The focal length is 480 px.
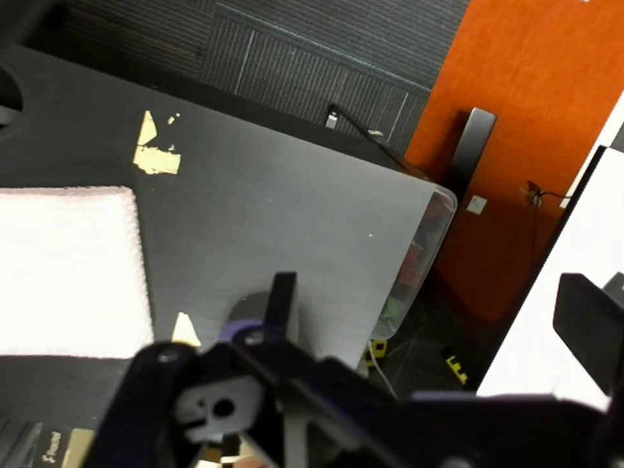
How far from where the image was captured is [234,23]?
1206 millimetres

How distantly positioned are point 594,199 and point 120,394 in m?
0.846

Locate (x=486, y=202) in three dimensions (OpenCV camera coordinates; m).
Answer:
(0.567, -0.103, 1.524)

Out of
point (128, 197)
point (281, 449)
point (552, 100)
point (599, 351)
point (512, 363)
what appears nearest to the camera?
point (281, 449)

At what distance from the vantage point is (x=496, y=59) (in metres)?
1.360

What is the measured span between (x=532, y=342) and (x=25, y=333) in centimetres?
81.0

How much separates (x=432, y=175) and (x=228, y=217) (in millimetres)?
985

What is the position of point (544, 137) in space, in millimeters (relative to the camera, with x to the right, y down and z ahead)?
(736, -306, 1478)

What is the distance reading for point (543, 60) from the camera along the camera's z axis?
1383 mm

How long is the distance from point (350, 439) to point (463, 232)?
155.5 cm

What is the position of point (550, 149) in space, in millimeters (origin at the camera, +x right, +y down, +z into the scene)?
(767, -270, 1496)

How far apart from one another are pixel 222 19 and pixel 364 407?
1.272m

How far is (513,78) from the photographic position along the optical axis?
4.565 feet

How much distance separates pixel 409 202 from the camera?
25.25 inches

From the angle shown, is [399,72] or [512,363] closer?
[512,363]

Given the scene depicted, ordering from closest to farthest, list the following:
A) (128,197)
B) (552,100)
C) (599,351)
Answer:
(599,351), (128,197), (552,100)

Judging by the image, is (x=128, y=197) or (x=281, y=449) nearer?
(x=281, y=449)

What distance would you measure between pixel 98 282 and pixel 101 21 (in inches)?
32.53

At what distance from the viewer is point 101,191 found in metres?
0.561

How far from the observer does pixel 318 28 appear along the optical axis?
1235 mm

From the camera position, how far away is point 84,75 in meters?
0.534

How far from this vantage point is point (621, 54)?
1.410 metres

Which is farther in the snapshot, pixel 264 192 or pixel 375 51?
pixel 375 51
